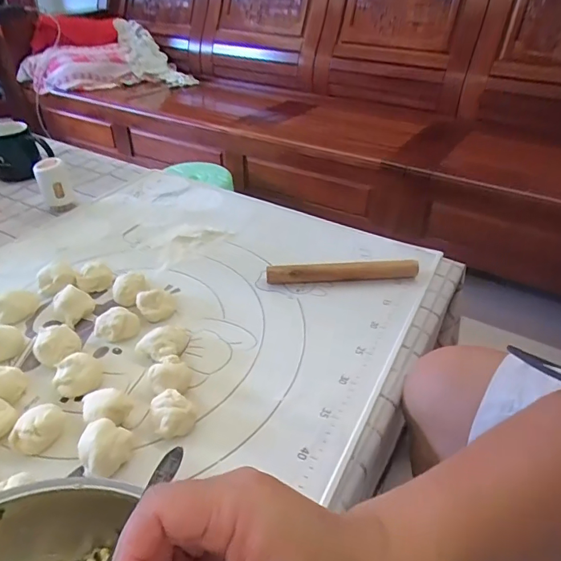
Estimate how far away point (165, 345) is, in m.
0.503
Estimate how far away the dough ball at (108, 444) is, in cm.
40.5
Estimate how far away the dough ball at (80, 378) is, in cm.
47.6
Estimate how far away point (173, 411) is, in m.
0.425
